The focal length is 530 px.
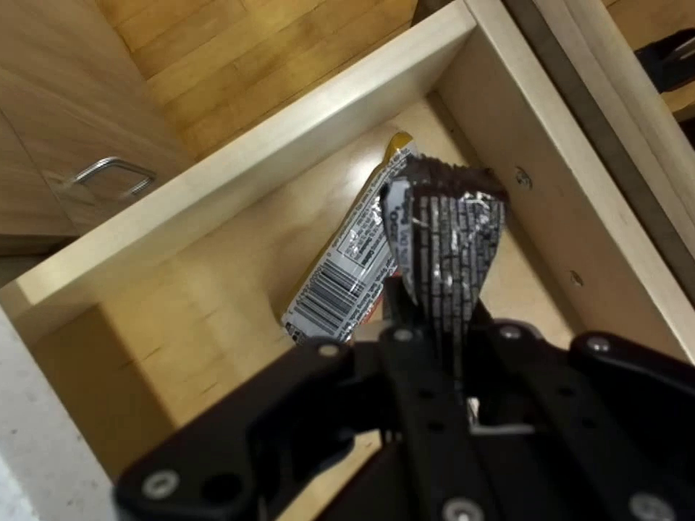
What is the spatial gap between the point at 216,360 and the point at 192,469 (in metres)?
0.22

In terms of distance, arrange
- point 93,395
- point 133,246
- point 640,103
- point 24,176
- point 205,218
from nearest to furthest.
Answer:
point 640,103
point 133,246
point 205,218
point 93,395
point 24,176

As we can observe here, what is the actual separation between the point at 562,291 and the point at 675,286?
9.2 centimetres

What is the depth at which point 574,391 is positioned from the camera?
9.8 cm

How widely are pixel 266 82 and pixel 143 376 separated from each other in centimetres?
79.5

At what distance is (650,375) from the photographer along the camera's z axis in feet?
0.36

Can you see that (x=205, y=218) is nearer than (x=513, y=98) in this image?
No

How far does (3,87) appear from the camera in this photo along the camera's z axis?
0.35 metres

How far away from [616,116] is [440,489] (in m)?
0.16

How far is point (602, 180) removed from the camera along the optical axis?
0.673 ft

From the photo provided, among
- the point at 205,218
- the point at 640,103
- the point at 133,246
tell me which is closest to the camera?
the point at 640,103

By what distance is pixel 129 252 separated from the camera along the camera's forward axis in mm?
219

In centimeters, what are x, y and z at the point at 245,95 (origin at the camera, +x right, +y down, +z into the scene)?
(-19.2, -31.1, 98.4)

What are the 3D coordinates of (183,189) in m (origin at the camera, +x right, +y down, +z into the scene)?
(-0.064, -0.028, 0.204)

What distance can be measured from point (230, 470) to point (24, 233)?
0.828 feet

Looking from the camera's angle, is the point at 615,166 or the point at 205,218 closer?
the point at 615,166

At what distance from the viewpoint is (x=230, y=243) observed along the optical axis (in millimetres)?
297

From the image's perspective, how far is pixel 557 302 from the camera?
29.8 centimetres

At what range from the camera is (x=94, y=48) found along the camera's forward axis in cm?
68.2

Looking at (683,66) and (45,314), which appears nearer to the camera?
(45,314)

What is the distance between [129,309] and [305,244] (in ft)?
0.35

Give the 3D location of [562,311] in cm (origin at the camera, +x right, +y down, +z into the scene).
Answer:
(11.9, 2.8, 29.8)

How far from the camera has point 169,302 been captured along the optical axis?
0.30m
